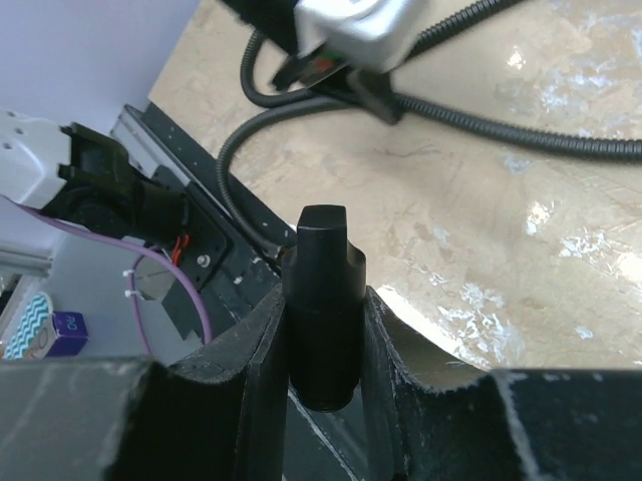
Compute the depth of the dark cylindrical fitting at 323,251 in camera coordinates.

The dark cylindrical fitting at 323,251 sits about 0.106 m away.

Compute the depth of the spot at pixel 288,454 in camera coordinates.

The spot at pixel 288,454 sits about 0.309 m away.

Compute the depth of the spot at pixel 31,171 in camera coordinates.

The spot at pixel 31,171 sits about 0.313 m away.

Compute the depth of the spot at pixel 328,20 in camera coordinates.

The spot at pixel 328,20 sits about 0.177 m away.

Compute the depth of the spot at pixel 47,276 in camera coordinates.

The spot at pixel 47,276 sits about 0.650 m away.

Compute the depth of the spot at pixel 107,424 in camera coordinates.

The spot at pixel 107,424 sits about 0.031 m away.

